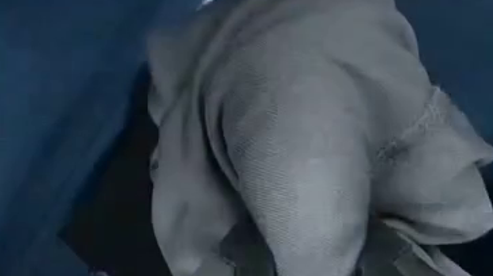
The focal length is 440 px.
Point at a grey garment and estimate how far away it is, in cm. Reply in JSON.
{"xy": [316, 140], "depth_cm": 8.6}
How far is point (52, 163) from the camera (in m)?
0.215
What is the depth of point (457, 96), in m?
0.236
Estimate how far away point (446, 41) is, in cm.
22.9
